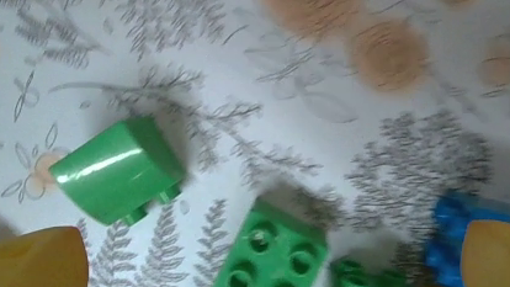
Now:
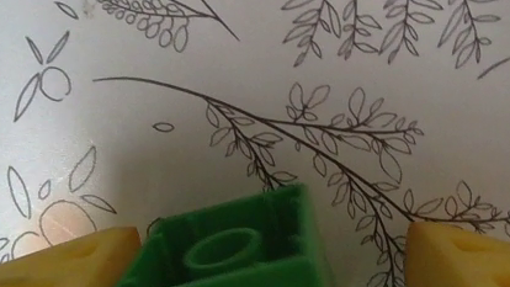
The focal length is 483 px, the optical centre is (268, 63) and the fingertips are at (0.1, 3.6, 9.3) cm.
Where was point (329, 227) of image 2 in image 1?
[173, 134]
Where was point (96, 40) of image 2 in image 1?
[46, 72]
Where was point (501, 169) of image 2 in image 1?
[246, 85]
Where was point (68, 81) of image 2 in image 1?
[36, 95]
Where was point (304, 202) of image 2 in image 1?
[156, 125]
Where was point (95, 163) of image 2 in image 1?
[57, 131]
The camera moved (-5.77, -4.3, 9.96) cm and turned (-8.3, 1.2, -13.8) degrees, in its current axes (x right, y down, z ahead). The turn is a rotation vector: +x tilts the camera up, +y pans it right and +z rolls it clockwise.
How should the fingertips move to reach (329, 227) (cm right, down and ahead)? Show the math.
Same point in image 1: (173, 134)
Lens distortion: small
Corrected for the turn = (173, 134) rotated by (8.3, -1.2, 13.8) degrees = (157, 39)
Shift in y = 39 - 227 = -188 px
Pixels from centre = 39 - 63 = -24 px
Depth = (focal length * move down - pixels from centre * move ahead) / shift = (483 * (-4.3) - (-24) * 9.96) / (-188) = (-2076.9 - (-239.04)) / (-188) = -1837.86 / (-188) = 9.8 cm
Right of the camera = (x - centre x) * depth / focal length = (329 - 268) * 9.8 / 483 = 1.2 cm
Down from the camera = (y - centre y) * depth / focal length = (227 - 63) * 9.8 / 483 = 3.3 cm
From the fingertips = (right, down, depth) - fingertips = (1.2, 3.3, 9.8) - (0.1, 3.6, 9.3) = (1.1, -0.3, 0.5) cm
Is that point where the fingertips would close? maybe
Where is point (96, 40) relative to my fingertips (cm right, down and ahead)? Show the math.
Same point in image 1: (46, 72)
Lens distortion: small
Corrected for the turn = (46, 72) rotated by (8.3, -1.2, 13.8) degrees = (43, -54)
Shift in y = -54 - 40 = -94 px
Pixels from centre = -54 - 63 = -117 px
Depth = (focal length * move down - pixels from centre * move ahead) / shift = (483 * (-4.3) - (-117) * 9.96) / (-94) = (-2076.9 - (-1165.32)) / (-94) = -911.58 / (-94) = 9.7 cm
Right of the camera = (x - centre x) * depth / focal length = (96 - 268) * 9.7 / 483 = -3.5 cm
Down from the camera = (y - centre y) * depth / focal length = (40 - 63) * 9.7 / 483 = -0.5 cm
From the fingertips = (right, down, depth) - fingertips = (-3.5, -0.5, 9.7) - (0.1, 3.6, 9.3) = (-3.6, -4.1, 0.4) cm
Is that point where the fingertips would close? no
